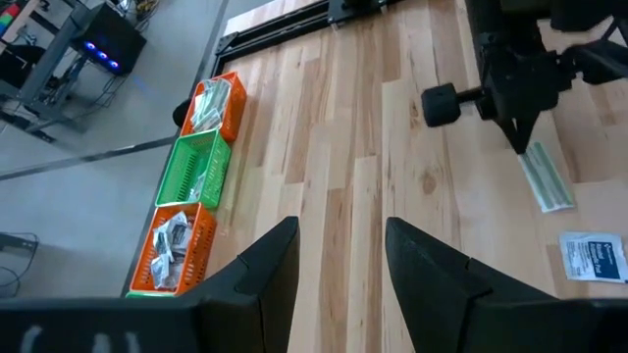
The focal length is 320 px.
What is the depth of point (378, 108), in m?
0.53
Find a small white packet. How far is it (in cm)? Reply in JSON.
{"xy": [594, 259], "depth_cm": 31.9}
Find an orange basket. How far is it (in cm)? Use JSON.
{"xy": [203, 222], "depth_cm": 54.0}
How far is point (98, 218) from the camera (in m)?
2.28
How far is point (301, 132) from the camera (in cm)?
58.1
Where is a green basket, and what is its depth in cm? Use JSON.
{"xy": [201, 151], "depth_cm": 66.0}
